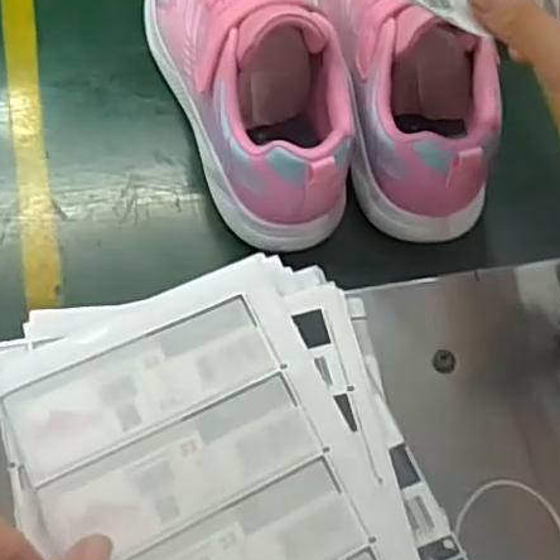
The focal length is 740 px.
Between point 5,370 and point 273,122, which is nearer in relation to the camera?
point 5,370

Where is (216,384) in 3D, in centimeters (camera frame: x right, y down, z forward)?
(-3.1, 4.9, 36.7)

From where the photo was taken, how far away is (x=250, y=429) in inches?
14.27

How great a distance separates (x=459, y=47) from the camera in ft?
1.335

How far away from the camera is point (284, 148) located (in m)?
0.364

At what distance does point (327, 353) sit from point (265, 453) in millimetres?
57

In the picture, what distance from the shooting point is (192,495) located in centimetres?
34.8

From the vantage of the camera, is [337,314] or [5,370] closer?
[5,370]

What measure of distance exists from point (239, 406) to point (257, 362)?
2.4cm

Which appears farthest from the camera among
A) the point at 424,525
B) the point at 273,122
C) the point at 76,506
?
the point at 273,122

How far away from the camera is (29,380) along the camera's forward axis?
1.130 ft

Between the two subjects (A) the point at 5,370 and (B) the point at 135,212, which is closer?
(A) the point at 5,370

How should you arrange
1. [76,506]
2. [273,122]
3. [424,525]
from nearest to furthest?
[76,506], [424,525], [273,122]

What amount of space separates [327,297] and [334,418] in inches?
2.36

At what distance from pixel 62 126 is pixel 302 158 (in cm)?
17.1

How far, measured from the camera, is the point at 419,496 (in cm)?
36.9

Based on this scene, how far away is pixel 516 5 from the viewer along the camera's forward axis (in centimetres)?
32.0

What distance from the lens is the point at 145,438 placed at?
35.0 centimetres

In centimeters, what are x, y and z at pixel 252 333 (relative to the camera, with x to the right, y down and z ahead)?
(-1.4, 2.6, 37.9)

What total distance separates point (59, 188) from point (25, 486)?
176 millimetres

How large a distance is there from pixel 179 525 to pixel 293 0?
0.267 meters

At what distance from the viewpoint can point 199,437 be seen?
35.6 cm

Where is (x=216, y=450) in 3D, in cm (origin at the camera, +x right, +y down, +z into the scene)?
(-3.0, 7.8, 35.6)
